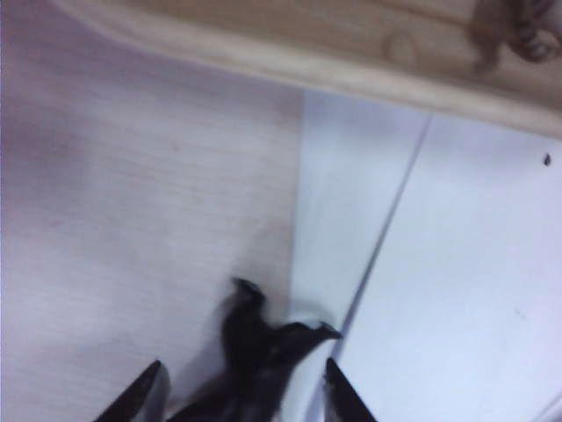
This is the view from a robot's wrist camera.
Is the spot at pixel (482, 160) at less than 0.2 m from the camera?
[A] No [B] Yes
[B]
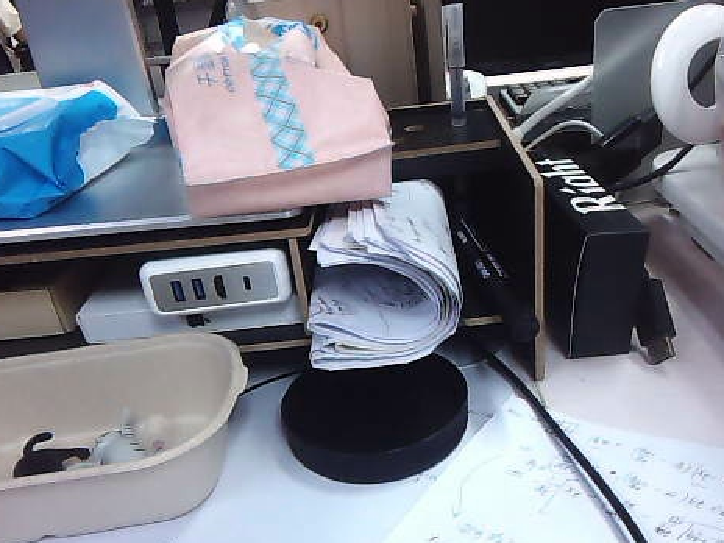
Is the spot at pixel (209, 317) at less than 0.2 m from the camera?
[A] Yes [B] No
[B]
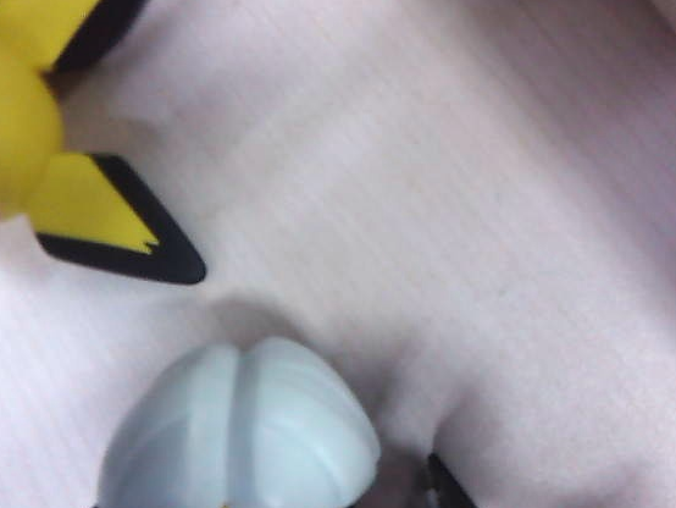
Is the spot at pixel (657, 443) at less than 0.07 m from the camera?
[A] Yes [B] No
[B]
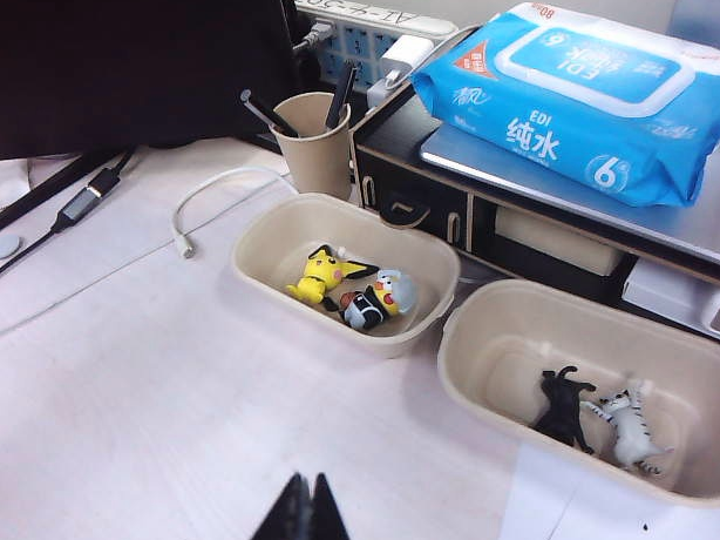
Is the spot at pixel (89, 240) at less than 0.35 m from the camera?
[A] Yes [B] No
[B]
